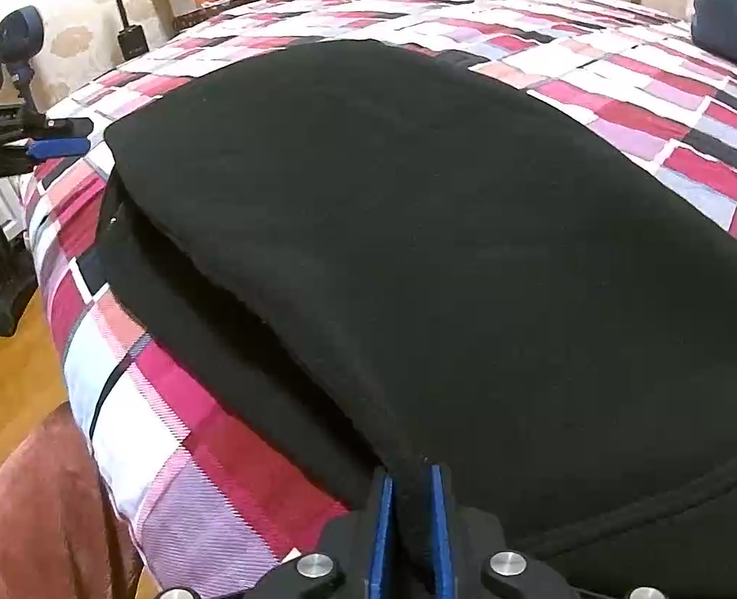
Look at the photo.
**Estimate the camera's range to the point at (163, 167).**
The depth is 219 millimeters.

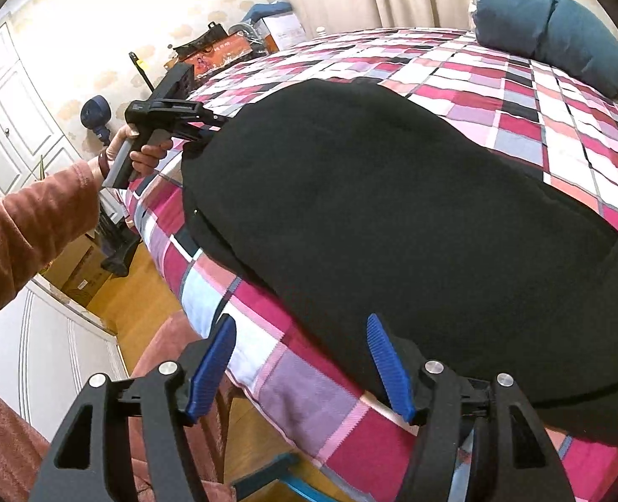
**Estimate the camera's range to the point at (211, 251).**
The depth is 230 millimeters.

